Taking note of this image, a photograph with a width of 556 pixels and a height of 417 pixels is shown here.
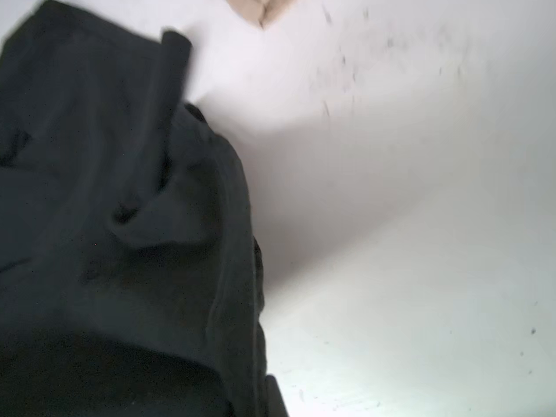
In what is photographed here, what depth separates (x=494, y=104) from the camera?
21.7cm

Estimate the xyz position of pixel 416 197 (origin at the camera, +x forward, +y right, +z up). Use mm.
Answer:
(220, 97, 7)

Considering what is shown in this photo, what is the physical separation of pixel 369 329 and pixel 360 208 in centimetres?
8.2

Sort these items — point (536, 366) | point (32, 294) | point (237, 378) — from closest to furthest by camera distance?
point (237, 378) → point (536, 366) → point (32, 294)

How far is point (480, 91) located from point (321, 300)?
0.582 feet

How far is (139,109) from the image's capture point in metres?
0.282

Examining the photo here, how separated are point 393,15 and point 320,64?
63 millimetres

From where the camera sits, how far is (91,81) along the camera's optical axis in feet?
0.995

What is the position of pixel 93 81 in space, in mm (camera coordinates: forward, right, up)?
(303, -196, 125)

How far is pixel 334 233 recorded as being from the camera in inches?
9.07

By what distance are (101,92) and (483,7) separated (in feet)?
1.103

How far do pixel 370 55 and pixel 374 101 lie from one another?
3.7 cm

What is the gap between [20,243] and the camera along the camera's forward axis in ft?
0.926

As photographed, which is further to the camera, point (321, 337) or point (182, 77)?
point (182, 77)

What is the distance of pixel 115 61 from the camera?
1.007ft

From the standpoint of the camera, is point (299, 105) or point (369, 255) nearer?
point (369, 255)

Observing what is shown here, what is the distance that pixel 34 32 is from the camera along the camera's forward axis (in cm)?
33.8

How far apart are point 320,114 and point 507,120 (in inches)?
4.94

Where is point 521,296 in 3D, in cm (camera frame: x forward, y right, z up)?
(19.4, 15.0, -5.1)

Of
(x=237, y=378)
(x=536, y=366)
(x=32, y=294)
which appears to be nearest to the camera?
(x=237, y=378)

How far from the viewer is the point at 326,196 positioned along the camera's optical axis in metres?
0.237

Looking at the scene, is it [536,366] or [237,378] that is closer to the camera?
[237,378]

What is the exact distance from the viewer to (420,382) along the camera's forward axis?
0.653ft
